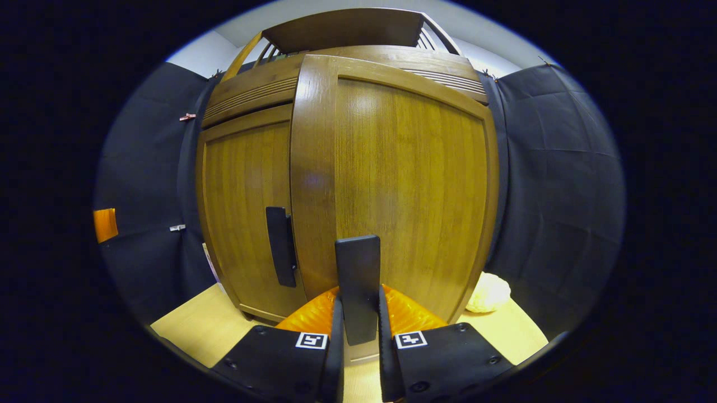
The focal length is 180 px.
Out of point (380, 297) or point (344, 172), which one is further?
point (344, 172)

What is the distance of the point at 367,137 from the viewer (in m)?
0.145

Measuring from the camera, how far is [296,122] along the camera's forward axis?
0.111 meters

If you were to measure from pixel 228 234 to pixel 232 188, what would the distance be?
10.3cm

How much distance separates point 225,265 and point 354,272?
362mm

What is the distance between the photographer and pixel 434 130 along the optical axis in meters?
0.166

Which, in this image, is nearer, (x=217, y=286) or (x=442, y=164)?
(x=442, y=164)

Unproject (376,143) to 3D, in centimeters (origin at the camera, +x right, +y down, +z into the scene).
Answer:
(1.5, -6.2, 14.9)

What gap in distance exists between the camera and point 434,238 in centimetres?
19.5

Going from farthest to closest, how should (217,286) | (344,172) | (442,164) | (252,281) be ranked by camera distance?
(217,286), (252,281), (442,164), (344,172)

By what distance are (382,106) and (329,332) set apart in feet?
0.653

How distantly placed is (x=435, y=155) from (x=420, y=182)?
0.038 metres

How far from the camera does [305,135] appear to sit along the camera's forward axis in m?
0.116

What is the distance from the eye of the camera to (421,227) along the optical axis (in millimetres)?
185

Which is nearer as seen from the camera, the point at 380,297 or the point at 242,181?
the point at 380,297

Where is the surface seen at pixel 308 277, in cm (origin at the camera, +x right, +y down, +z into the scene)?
(-4.3, 6.7, 13.4)

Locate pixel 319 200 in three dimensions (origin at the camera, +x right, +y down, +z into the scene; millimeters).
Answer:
(-29, -5, 127)

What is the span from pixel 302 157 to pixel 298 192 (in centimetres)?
2.8

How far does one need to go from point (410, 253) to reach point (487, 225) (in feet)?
0.476

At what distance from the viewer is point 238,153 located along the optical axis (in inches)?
9.61

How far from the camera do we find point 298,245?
129mm

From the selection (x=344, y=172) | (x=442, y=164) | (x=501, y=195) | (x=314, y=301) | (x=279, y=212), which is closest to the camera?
(x=314, y=301)

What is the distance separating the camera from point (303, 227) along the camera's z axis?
0.127 m
